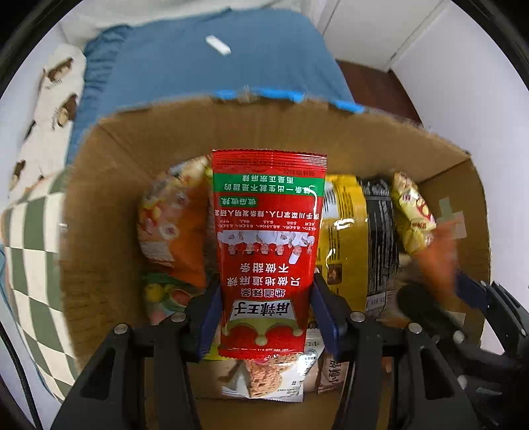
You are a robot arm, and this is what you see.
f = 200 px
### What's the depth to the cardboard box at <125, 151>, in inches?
about 4.7 in

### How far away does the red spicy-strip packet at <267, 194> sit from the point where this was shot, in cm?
about 9.2 cm

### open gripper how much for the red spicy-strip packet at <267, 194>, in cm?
about 4.7 cm

